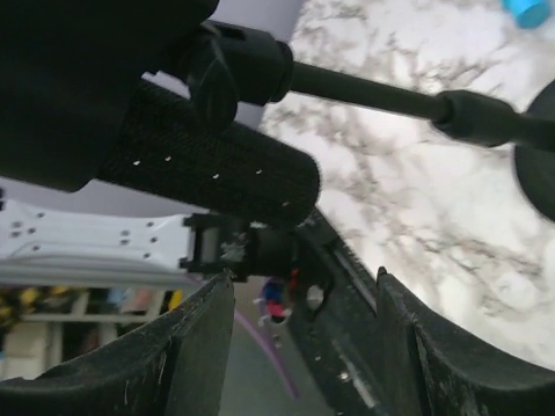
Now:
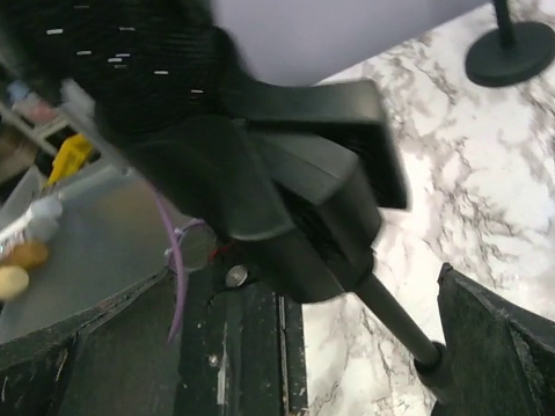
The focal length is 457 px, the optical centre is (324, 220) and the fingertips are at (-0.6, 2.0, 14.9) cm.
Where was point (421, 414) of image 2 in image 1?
[523, 283]
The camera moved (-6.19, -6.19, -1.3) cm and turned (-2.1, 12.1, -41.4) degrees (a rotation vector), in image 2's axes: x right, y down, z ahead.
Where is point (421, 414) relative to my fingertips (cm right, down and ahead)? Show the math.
In image 1: (523, 283)
Lens distortion: small
Without the rotation = (523, 283) rotated by (2.1, -12.1, 41.4) degrees = (345, 341)
Shift in x = 345 - 421 = -76 px
Pixels from centre = 345 - 324 = 21 px
Depth = (focal length × move right - pixels from centre × move ahead) / shift = (457 × (-6.19) - 21 × (-1.3)) / (-76) = (-2828.83 - (-27.3)) / (-76) = -2801.53 / (-76) = 36.9 cm
Right of the camera ≈ 7.9 cm
Down from the camera ≈ 15.8 cm
From the fingertips = (right, down, depth) - fingertips = (7.9, 15.8, 36.9) - (-0.6, 2.0, 14.9) = (8.5, 13.8, 22.0) cm
Is that point where the fingertips would close? no
